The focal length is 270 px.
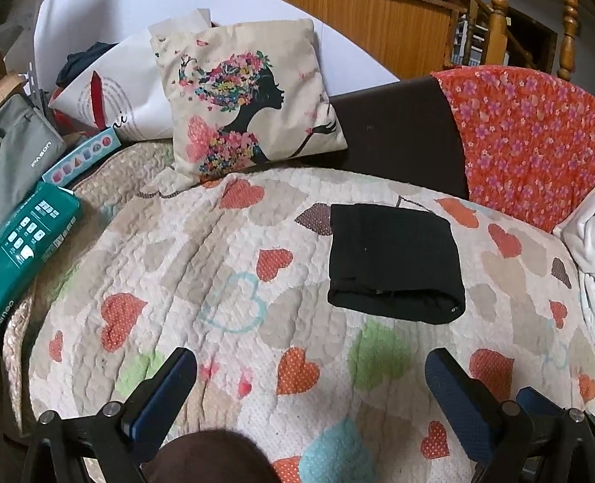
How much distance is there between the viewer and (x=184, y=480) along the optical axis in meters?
0.163

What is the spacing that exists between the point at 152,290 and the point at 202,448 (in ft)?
0.767

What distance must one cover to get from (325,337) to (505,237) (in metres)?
0.449

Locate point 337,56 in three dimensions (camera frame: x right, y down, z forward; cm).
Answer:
(9.6, -49.6, 59.4)

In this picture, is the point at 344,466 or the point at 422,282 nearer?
the point at 344,466

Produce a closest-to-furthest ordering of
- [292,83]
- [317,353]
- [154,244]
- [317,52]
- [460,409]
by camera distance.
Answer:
[460,409]
[317,353]
[154,244]
[292,83]
[317,52]

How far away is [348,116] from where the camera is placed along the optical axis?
573 mm

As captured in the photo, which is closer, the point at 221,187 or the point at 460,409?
the point at 460,409

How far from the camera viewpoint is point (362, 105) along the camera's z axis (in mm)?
548

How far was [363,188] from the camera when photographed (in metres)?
0.562

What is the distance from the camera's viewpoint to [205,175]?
21.04 inches

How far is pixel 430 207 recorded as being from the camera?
51.7cm

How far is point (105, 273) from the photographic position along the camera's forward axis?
1.169 feet

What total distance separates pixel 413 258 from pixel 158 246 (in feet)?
1.306

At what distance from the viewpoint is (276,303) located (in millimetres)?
362

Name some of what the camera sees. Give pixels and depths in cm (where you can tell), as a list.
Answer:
- heart-print quilt [233,281]: 39.0 cm
- green box [16,260]
- white board [100,12]
- orange floral cover [533,135]
- pants [394,262]: 33.1 cm

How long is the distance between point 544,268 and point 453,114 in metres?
0.385

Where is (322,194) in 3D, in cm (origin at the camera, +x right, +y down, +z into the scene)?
(5.0, -9.4, 53.6)
